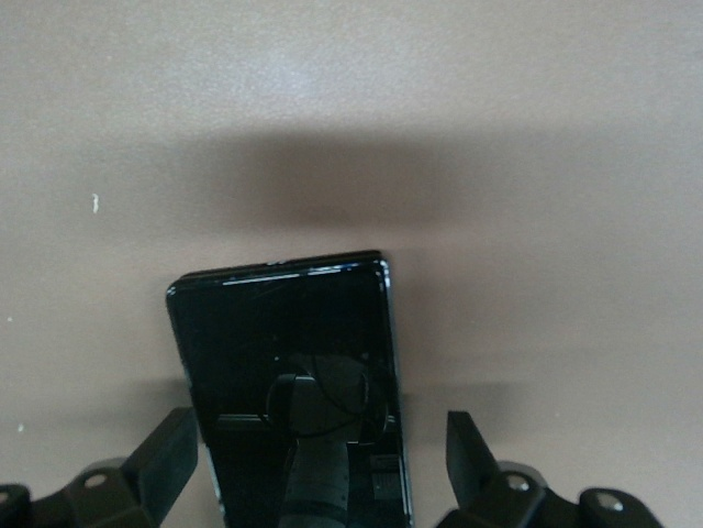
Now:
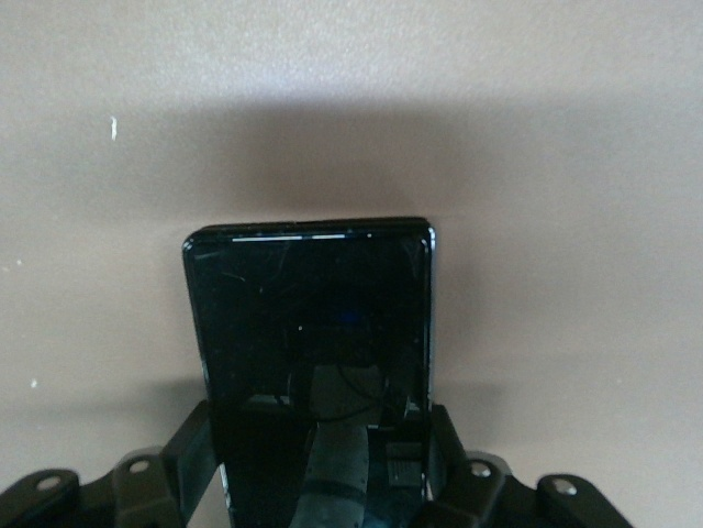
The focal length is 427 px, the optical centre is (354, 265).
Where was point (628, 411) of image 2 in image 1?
[569, 444]
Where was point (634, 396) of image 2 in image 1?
[573, 430]
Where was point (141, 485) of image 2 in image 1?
on the gripper
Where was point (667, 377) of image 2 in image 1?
[601, 412]
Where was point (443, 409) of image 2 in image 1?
on the gripper
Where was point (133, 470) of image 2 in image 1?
on the gripper
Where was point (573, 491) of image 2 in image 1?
on the gripper
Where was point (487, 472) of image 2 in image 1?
on the gripper
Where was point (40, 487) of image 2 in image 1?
on the gripper
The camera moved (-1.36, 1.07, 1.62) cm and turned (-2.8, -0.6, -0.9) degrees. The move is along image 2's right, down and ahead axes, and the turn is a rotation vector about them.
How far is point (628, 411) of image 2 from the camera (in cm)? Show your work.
In image 1: (569, 444)
Lens distortion: small
Corrected for the turn = (569, 444) rotated by (2.8, 0.6, 0.9) degrees = (568, 424)
Shift in x = 568 − 628 = -60 px
Pixels from centre = 568 − 354 = 214 px
Depth = (focal length × move right − pixels from centre × move ahead) / shift = (427 × (-1.36) − 214 × 1.62) / (-60) = (-580.72 − 346.68) / (-60) = -927.4 / (-60) = 15.5 cm
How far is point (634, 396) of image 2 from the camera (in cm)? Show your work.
In image 1: (573, 430)
Lens distortion: small
Corrected for the turn = (573, 430) rotated by (2.8, 0.6, 0.9) degrees = (572, 411)
Shift in x = 572 − 634 = -62 px
Pixels from centre = 572 − 354 = 218 px
Depth = (focal length × move right − pixels from centre × move ahead) / shift = (427 × (-1.36) − 218 × 1.62) / (-62) = (-580.72 − 353.16) / (-62) = -933.88 / (-62) = 15.1 cm
